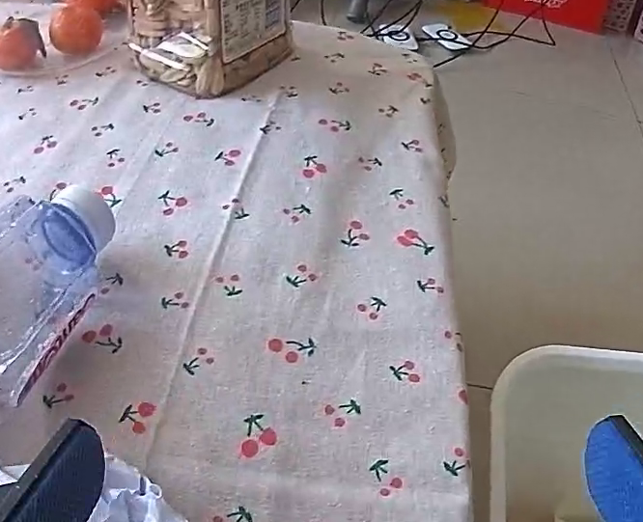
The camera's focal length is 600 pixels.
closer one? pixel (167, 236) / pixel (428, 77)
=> Pixel (167, 236)
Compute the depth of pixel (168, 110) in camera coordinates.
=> 34.1 centimetres
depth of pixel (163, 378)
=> 22.5 centimetres
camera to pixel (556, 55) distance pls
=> 106.9 centimetres
